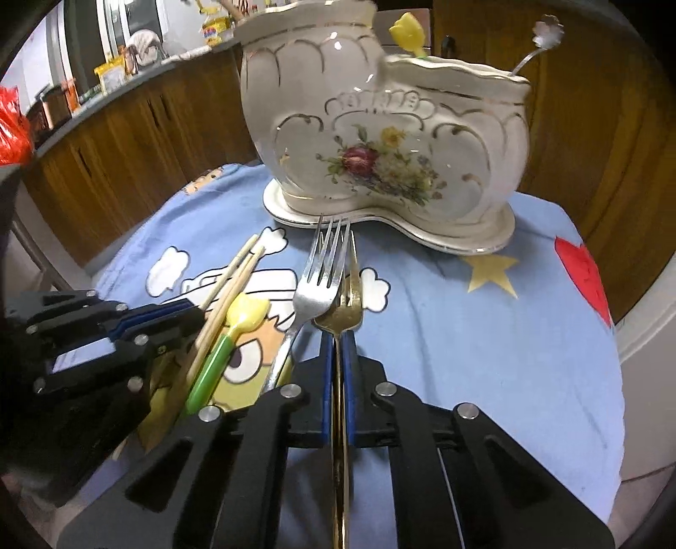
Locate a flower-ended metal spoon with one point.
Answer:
(545,36)

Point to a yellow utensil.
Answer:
(407,28)

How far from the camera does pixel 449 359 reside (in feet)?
0.388

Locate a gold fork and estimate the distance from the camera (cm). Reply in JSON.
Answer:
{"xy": [344, 300], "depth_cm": 14.3}

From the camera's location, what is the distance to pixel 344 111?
0.351 ft

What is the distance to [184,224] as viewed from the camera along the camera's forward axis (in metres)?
0.212

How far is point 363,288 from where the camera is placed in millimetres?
155

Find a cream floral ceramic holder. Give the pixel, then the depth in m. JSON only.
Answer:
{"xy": [380, 139], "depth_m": 0.114}

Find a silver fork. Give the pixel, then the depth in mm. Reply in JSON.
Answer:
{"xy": [317, 287], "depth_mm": 148}

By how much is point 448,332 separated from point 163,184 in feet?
4.516

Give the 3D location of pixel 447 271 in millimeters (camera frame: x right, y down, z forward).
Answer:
(71, -3, 154)

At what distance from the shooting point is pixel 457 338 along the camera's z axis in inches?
4.92

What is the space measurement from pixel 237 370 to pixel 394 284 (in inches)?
4.05

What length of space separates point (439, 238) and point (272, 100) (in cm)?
11.8

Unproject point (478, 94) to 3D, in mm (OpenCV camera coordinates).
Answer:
(61, -77, 77)

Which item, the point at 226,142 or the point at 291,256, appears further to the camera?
the point at 226,142

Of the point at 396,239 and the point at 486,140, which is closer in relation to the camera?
the point at 486,140

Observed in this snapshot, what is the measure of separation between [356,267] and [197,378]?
11.4cm

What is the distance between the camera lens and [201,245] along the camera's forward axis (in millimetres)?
195

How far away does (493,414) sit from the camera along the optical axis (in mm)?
95

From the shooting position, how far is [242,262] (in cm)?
17.6

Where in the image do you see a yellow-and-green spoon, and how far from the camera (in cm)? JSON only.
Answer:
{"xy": [240, 317], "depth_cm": 14.7}

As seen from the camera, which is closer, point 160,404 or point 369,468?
point 369,468
